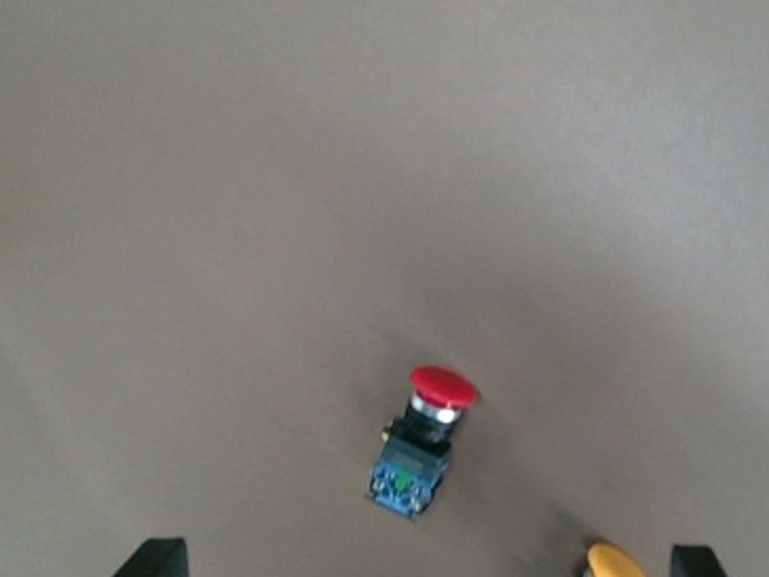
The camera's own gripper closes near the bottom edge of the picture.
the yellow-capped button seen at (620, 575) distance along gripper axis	25.6 cm
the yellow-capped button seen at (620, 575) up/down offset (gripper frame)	down 13.5 cm
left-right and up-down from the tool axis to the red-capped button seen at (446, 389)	left 1.1 cm, then down 3.9 cm
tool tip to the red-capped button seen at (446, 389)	28.3 cm
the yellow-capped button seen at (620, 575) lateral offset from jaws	right 8.2 cm
